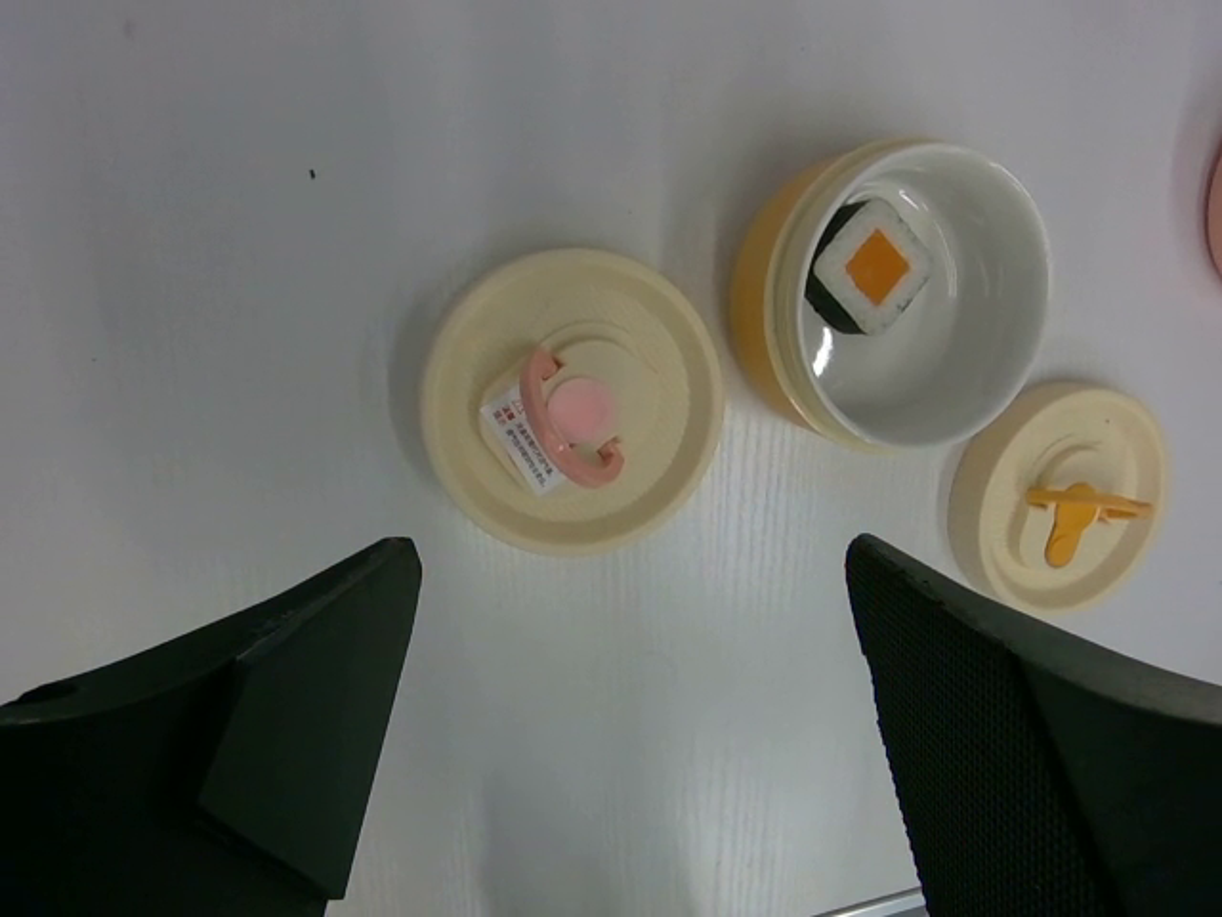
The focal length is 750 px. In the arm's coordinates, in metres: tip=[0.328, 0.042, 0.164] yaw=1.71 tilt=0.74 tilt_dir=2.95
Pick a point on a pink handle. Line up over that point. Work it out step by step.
Pink handle: pixel (547, 421)
Spot straight below the gripper: (530, 452)
Error right in the picture ≈ 0.005 m
Error up in the picture ≈ 0.013 m
Picture right, in the arm's axes = (cos(yaw), sin(yaw)) = (cos(1.71), sin(1.71)) = (-0.139, 0.990)
Picture up, in the arm's axes = (-sin(yaw), cos(yaw)) = (-0.990, -0.139)
Move = error right × picture right + error up × picture up = 0.005 × (-0.139, 0.990) + 0.013 × (-0.990, -0.139) = (-0.014, 0.003) m
Goal = tip + move = (0.328, 0.042) + (-0.014, 0.003) = (0.314, 0.045) m
Length of the move = √((-0.014)² + 0.003²) = 0.014 m
Lined up before the move (within 0.02 m)? 0.014 < 0.02, so yes
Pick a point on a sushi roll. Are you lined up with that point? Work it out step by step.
Sushi roll: pixel (875, 268)
Spot straight below the gripper: (530, 452)
Error right in the picture ≈ 0.129 m
Error up in the picture ≈ 0.066 m
Picture right, in the arm's axes = (cos(yaw), sin(yaw)) = (cos(1.71), sin(1.71)) = (-0.139, 0.990)
Picture up, in the arm's axes = (-sin(yaw), cos(yaw)) = (-0.990, -0.139)
Move = error right × picture right + error up × picture up = 0.129 × (-0.139, 0.990) + 0.066 × (-0.990, -0.139) = (-0.083, 0.119) m
Goal = tip + move = (0.328, 0.042) + (-0.083, 0.119) = (0.245, 0.161) m
Length of the move = √((-0.083)² + 0.119²) = 0.145 m
Lined up (within 0.02 m)? 0.145 ≥ 0.02, so no
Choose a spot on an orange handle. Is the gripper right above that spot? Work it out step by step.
Orange handle: pixel (1064, 499)
Spot straight below the gripper: (530, 452)
Error right in the picture ≈ 0.251 m
Error up in the picture ≈ -0.037 m
Picture right, in the arm's axes = (cos(yaw), sin(yaw)) = (cos(1.71), sin(1.71)) = (-0.139, 0.990)
Picture up, in the arm's axes = (-sin(yaw), cos(yaw)) = (-0.990, -0.139)
Move = error right × picture right + error up × picture up = 0.251 × (-0.139, 0.990) + (-0.037) × (-0.990, -0.139) = (0.002, 0.254) m
Goal = tip + move = (0.328, 0.042) + (0.002, 0.254) = (0.330, 0.296) m
Length of the move = √(0.002² + 0.254²) = 0.254 m
Lined up (within 0.02 m)? 0.254 ≥ 0.02, so no
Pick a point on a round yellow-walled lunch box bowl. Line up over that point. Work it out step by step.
Round yellow-walled lunch box bowl: pixel (955, 363)
Spot straight below the gripper: (530, 452)
Error right in the picture ≈ 0.176 m
Error up in the picture ≈ 0.028 m
Picture right, in the arm's axes = (cos(yaw), sin(yaw)) = (cos(1.71), sin(1.71)) = (-0.139, 0.990)
Picture up, in the arm's axes = (-sin(yaw), cos(yaw)) = (-0.990, -0.139)
Move = error right × picture right + error up × picture up = 0.176 × (-0.139, 0.990) + 0.028 × (-0.990, -0.139) = (-0.052, 0.170) m
Goal = tip + move = (0.328, 0.042) + (-0.052, 0.170) = (0.276, 0.212) m
Length of the move = √((-0.052)² + 0.170²) = 0.178 m
Lined up before the move (within 0.02 m)? 0.178 ≥ 0.02, so no
